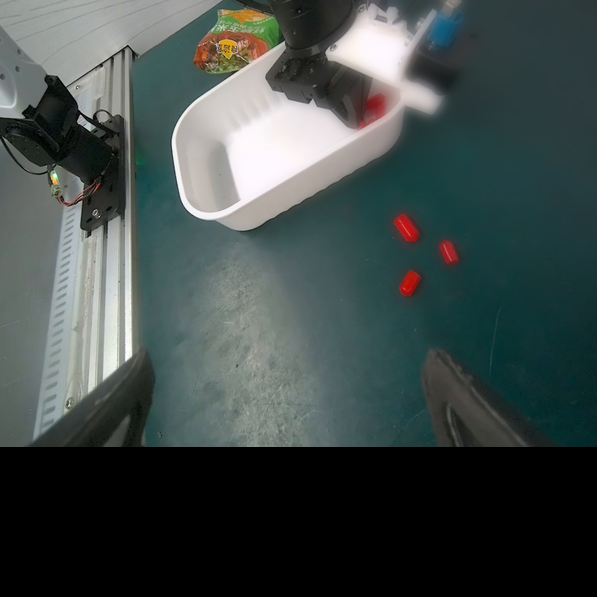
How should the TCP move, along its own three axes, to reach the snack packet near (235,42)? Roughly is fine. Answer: The snack packet near (235,42) is 7 cm left, 11 cm up and 41 cm forward.
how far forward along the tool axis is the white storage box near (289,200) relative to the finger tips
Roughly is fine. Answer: About 21 cm, forward only.
